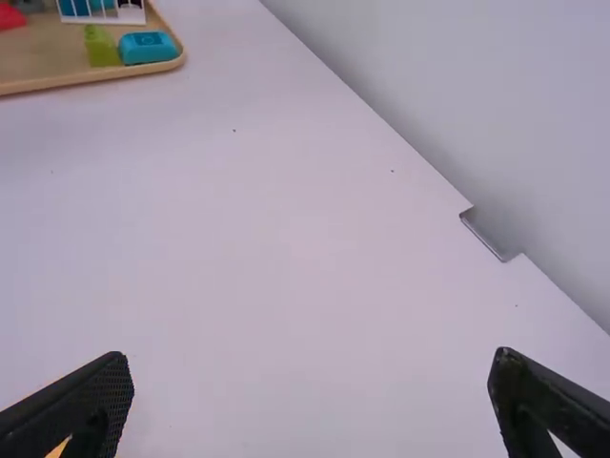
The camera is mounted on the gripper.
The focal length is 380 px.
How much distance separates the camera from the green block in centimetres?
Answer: The camera is 40.3 cm from the green block.
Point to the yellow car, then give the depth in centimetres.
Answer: I can't spot any yellow car.
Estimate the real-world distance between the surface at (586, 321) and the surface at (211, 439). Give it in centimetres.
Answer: My estimate is 33.2 cm.
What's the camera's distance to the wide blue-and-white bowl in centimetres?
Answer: No wide blue-and-white bowl in view, so I can't say.
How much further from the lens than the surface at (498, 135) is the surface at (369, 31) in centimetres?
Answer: The surface at (369, 31) is 9.3 cm farther back.
